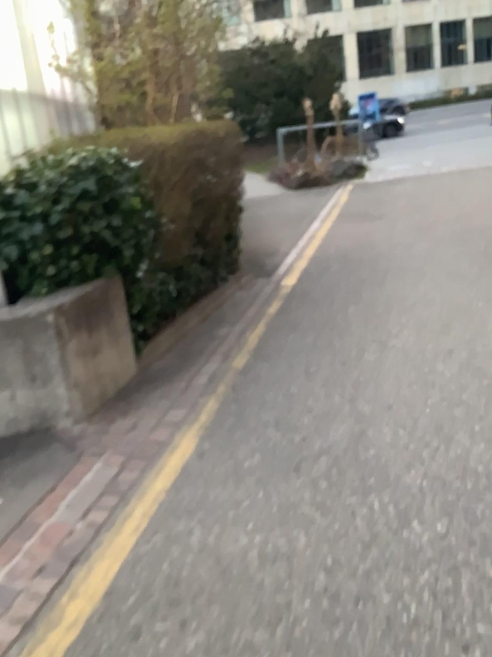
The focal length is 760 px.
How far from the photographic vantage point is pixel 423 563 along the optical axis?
246 centimetres

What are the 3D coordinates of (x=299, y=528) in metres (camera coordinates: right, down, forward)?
(0.19, 0.72, 2.78)

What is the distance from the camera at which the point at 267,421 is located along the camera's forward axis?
12.7 feet

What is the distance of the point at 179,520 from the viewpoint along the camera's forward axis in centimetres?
295

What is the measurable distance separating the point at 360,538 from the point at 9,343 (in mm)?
2109

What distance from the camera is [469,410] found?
362 centimetres

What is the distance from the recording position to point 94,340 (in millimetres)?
4333

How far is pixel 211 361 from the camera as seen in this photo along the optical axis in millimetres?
4940

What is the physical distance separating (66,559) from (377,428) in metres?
1.55

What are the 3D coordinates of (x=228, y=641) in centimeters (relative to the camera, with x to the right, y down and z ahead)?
(-5, 89, 219)

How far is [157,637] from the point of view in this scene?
2.24m

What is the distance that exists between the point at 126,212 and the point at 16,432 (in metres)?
1.47

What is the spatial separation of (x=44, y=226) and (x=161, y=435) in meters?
1.30

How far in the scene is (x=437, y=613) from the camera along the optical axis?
2207 millimetres

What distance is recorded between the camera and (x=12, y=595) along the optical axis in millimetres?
2554

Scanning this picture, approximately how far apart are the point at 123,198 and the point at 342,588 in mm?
2916

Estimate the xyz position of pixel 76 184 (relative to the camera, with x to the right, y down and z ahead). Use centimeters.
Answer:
(-95, -81, 424)
